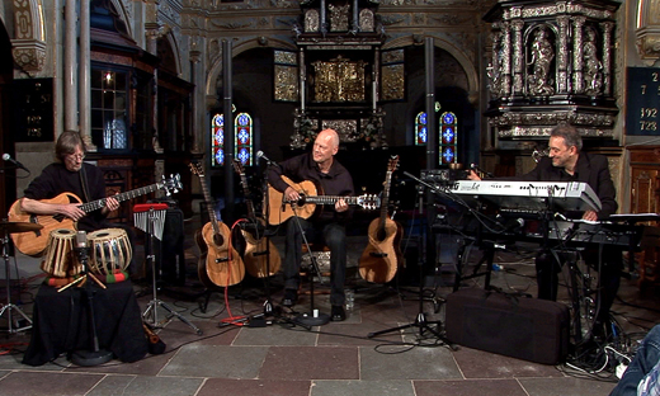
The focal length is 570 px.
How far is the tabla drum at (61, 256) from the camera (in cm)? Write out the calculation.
Endpoints: (61, 228), (61, 278)
Real size ≈ 32.2 cm
Size in the image = 278 - 228 = 50 px
Distance = focal length * real size / size in the image = 570 * 32.2 / 50 = 367.1 cm
